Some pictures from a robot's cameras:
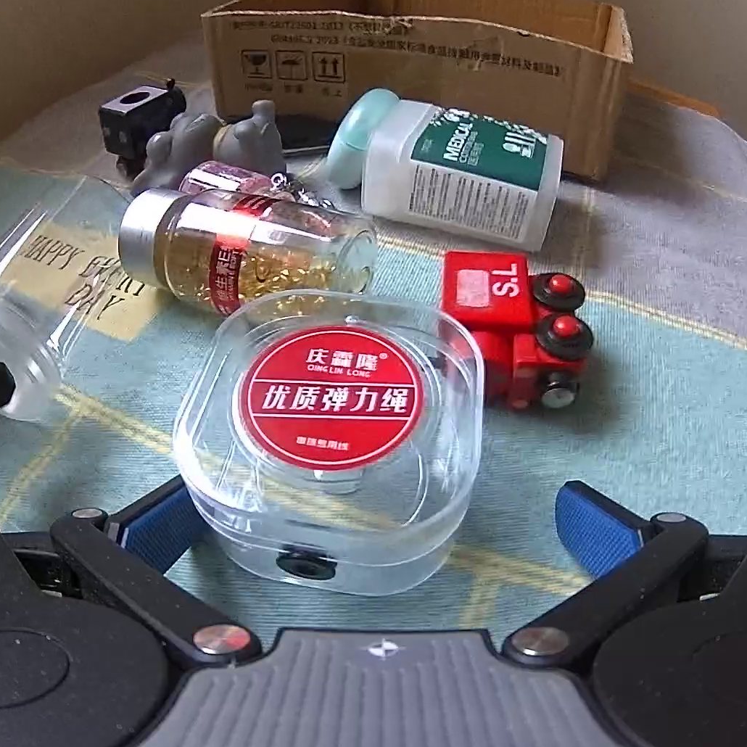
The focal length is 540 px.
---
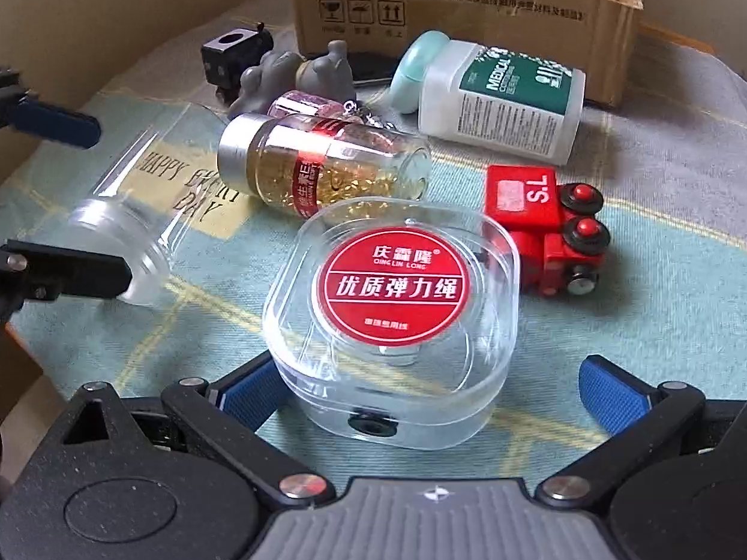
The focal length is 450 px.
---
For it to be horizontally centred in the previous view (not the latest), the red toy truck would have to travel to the left.
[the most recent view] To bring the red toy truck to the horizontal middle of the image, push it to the left.
